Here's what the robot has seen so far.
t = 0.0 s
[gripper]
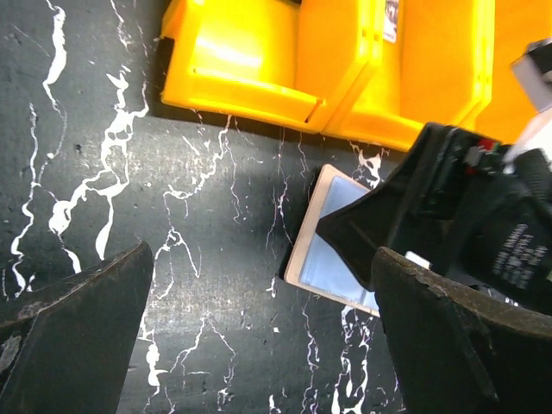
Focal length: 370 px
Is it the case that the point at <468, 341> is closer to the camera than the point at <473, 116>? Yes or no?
Yes
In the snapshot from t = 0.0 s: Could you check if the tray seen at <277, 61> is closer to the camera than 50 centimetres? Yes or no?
Yes
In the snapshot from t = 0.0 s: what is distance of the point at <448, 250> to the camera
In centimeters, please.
20.0
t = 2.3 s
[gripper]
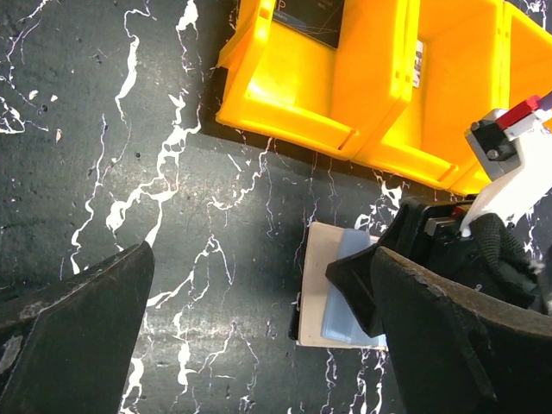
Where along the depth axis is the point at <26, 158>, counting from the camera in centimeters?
22.8
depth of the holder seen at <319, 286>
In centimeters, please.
32.5
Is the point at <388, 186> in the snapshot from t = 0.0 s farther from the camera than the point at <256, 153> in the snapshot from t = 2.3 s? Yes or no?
No
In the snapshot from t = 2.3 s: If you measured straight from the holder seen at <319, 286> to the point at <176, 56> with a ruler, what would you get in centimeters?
21.9
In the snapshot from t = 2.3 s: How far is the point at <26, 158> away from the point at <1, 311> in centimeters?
18.4
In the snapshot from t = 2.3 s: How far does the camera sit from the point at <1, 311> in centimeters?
8.0
